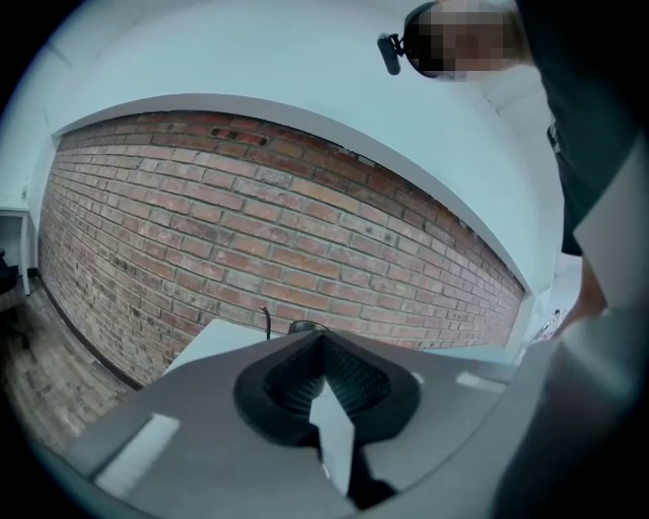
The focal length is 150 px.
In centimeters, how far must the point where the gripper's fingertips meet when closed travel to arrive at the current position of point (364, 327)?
50.9

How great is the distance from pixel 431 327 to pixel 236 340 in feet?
2.725

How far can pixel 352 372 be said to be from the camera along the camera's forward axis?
0.240 ft

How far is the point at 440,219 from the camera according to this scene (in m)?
0.575

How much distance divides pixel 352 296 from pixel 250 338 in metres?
0.360

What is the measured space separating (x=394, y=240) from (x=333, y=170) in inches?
13.15

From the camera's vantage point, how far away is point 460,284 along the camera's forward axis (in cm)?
64.2

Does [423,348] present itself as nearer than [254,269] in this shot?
No

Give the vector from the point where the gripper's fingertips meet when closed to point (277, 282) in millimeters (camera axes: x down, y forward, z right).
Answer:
(21, 359, -150)

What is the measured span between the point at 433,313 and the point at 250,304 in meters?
0.787

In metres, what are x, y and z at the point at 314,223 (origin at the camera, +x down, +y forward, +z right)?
(-0.112, 0.477, -0.024)

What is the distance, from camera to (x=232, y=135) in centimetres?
39.3

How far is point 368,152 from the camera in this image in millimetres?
416

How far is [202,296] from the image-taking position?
0.423 meters

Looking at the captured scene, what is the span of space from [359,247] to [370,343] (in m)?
0.450

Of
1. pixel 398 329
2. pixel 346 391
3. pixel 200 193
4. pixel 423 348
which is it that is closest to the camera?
pixel 346 391

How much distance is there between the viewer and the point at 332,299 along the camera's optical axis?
0.510m

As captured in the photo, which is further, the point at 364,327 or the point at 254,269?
the point at 364,327

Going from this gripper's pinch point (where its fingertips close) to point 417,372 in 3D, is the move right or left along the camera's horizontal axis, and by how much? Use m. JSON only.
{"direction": "right", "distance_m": 0.031}

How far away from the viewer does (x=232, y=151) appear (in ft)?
1.316

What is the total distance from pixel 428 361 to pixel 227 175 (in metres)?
0.589

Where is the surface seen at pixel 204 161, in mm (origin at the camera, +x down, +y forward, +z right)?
(-326, 385, -395)

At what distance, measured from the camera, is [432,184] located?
43.9cm

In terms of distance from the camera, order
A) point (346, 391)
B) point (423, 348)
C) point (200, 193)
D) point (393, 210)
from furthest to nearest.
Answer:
1. point (423, 348)
2. point (393, 210)
3. point (200, 193)
4. point (346, 391)

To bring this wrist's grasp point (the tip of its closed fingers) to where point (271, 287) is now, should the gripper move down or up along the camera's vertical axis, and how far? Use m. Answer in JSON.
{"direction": "down", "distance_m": 0.038}

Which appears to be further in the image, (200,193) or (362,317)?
(362,317)

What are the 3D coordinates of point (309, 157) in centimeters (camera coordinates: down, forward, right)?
(-33.6, 45.2, -4.2)
